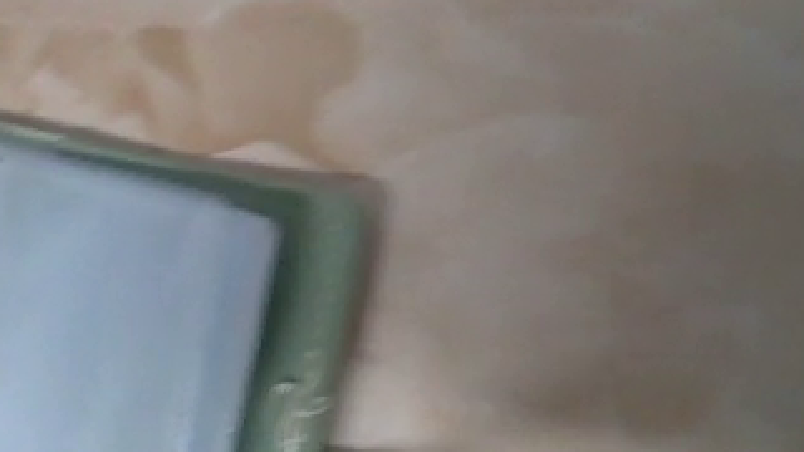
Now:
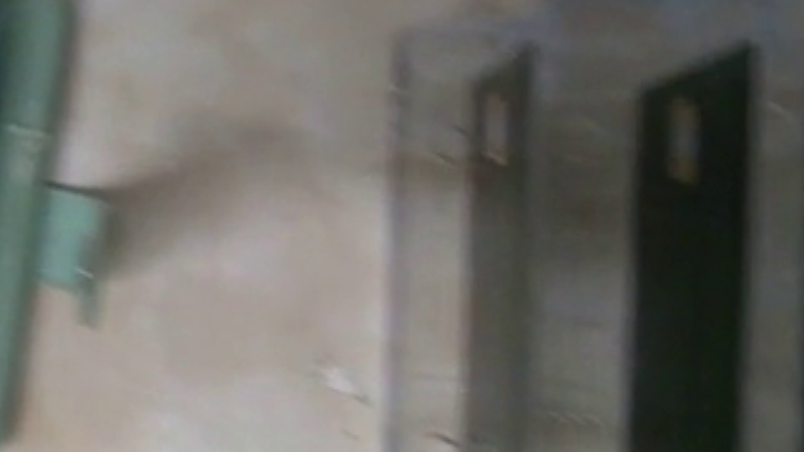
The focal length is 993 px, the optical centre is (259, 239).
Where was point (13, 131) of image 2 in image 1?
[283, 391]
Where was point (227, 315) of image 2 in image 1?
out of view
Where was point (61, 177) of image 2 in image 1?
[342, 446]
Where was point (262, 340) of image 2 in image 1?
out of view
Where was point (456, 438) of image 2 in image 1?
out of view
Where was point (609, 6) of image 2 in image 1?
out of view
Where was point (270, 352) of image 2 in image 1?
out of view
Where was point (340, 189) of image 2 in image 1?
out of view
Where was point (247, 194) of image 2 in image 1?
out of view
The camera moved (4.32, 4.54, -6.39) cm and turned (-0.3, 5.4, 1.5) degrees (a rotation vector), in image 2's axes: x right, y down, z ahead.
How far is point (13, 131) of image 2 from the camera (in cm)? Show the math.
In image 1: (283, 391)
Lens distortion: small
Corrected for the turn = (283, 391) rotated by (0.3, -5.4, -1.5) degrees = (193, 387)
Shift in y = 387 - 131 = 256 px
Pixels from centre = 387 - 239 = 148 px
Depth = (focal length × move down - pixels from centre × move ahead) / shift = (993 × 4.54 - 148 × (-6.39)) / 256 = (4508.22 - (-945.72)) / 256 = 5453.94 / 256 = 21.3 cm
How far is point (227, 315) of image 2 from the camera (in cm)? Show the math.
In image 1: out of view, so can't triangulate
Estimated depth ≈ 20.9 cm
